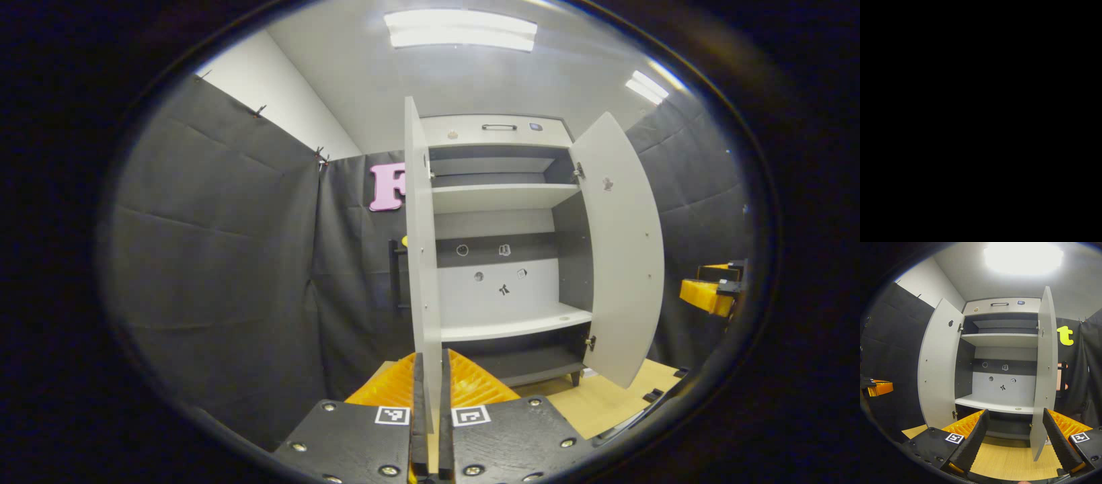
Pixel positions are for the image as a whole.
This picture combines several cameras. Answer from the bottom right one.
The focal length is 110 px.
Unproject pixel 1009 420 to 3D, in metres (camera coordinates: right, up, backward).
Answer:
(0.165, -0.440, -0.610)

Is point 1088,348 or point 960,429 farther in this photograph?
point 1088,348

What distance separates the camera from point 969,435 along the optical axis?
0.08m

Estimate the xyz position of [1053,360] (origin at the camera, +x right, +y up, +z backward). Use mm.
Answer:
(167, 8, -207)

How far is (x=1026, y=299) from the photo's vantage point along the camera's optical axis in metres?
0.52

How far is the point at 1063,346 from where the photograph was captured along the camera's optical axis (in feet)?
2.53

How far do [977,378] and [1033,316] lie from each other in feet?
2.08

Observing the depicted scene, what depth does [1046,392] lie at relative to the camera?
0.782 feet

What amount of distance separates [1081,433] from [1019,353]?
29.00 inches

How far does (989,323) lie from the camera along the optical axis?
74.9cm

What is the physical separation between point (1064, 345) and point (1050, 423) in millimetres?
1005

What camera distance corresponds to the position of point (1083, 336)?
674 mm

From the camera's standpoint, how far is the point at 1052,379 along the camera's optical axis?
0.660ft

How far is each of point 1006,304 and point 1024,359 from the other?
448 mm

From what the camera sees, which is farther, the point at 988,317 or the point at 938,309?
the point at 988,317

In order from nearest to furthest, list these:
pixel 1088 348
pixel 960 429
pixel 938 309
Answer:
pixel 960 429 < pixel 938 309 < pixel 1088 348

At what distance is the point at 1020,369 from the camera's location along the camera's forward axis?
0.72m
